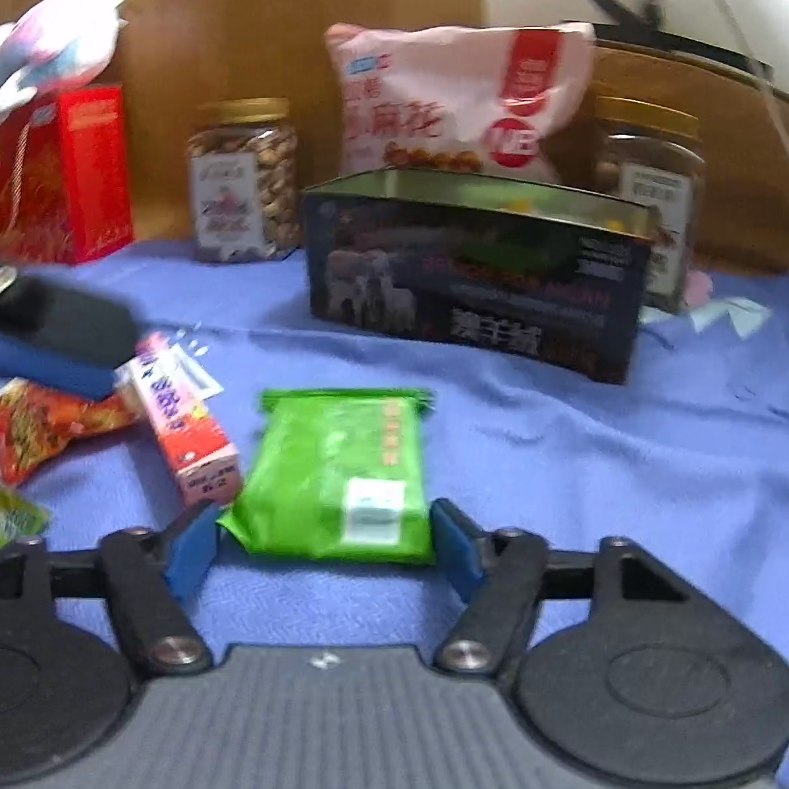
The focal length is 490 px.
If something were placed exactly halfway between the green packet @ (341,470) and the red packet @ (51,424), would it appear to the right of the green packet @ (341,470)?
no
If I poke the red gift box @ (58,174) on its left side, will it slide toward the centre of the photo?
yes
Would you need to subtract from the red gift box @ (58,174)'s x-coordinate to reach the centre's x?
no
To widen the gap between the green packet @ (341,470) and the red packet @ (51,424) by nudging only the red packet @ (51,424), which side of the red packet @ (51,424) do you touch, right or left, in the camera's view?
right
